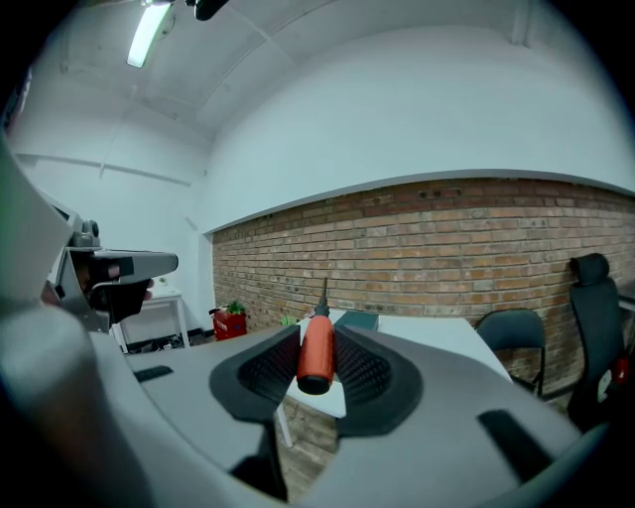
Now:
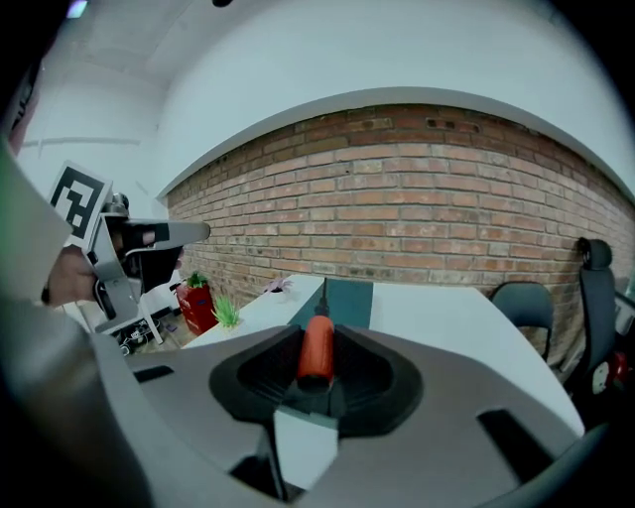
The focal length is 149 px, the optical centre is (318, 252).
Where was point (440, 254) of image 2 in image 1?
[431, 293]
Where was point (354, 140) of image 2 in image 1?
[367, 212]
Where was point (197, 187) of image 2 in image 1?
[245, 233]
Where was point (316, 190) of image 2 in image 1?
[340, 247]
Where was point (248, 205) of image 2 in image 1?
[289, 254]
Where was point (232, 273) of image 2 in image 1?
[270, 305]
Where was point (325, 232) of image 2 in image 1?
[347, 278]
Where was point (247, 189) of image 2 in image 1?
[289, 241]
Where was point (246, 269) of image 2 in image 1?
[283, 302]
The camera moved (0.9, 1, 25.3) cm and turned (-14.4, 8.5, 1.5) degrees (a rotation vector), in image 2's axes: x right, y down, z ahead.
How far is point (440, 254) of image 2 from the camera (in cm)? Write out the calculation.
In image 1: (431, 293)
Lens distortion: too large to triangulate
Depth ≈ 45.8 cm
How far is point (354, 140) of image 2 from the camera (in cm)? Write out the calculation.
In image 1: (367, 212)
Lens distortion: too large to triangulate
Depth ≈ 48.0 cm
